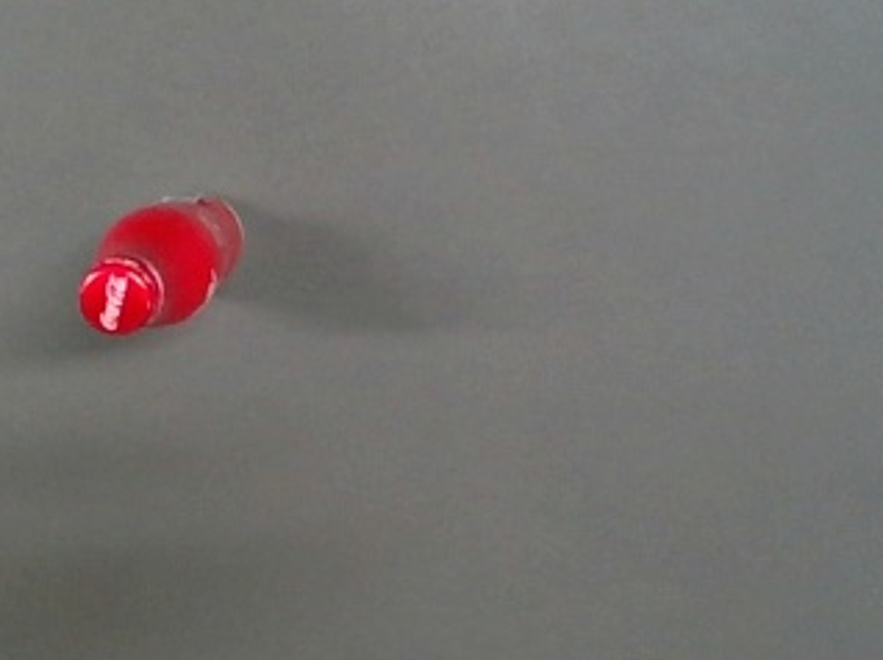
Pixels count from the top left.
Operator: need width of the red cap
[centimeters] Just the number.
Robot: 3.1
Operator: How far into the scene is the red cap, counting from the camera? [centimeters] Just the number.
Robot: 39.4
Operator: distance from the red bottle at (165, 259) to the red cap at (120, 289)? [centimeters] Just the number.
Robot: 3.5
